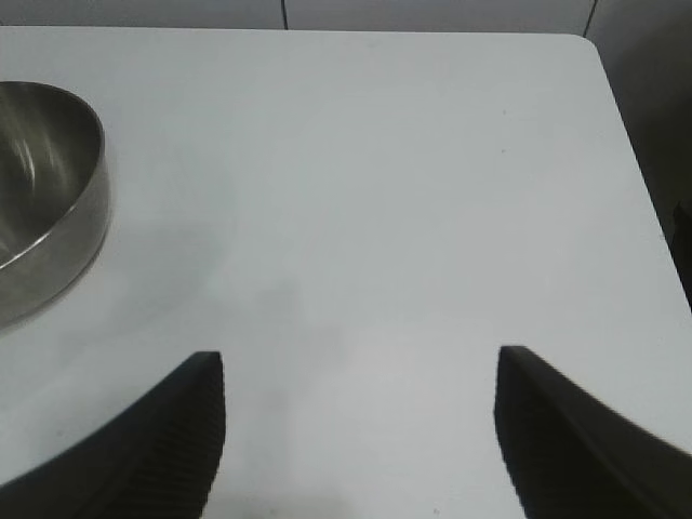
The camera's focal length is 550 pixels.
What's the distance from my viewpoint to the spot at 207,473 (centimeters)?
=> 10.9
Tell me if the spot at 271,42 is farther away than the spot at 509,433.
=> yes
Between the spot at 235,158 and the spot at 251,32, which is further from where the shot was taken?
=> spot at 251,32
